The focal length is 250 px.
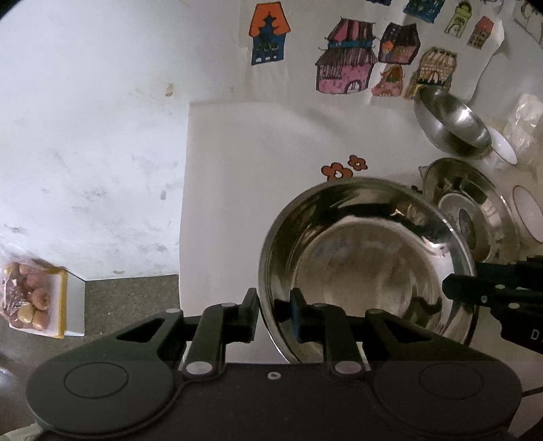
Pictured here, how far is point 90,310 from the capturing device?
762 millimetres

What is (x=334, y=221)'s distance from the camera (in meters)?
0.19

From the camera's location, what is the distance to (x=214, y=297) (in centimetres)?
18.8

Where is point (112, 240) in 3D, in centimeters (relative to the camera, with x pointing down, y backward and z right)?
(1.9, -56.0, -41.9)

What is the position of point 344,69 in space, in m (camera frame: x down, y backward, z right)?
(-0.211, -0.268, 0.090)

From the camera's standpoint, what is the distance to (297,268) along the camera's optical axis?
0.18m

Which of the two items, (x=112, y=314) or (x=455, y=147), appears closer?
(x=455, y=147)

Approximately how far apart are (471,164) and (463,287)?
26.0cm

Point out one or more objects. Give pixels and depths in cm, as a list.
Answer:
- oval sticker [468,217]: 23.9 cm
- white table [255,142]: 26.1 cm
- wide shiny steel bowl [367,265]: 18.4 cm

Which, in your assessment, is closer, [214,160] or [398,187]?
[398,187]

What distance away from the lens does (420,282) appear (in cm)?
17.4

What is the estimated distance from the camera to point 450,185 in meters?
0.25

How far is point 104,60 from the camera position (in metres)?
0.19

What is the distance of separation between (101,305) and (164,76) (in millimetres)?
882

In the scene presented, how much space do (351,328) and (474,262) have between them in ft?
0.46

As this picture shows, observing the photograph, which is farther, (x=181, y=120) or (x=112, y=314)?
(x=112, y=314)

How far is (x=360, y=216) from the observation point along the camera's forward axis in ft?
0.62

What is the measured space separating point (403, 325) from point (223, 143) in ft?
0.80
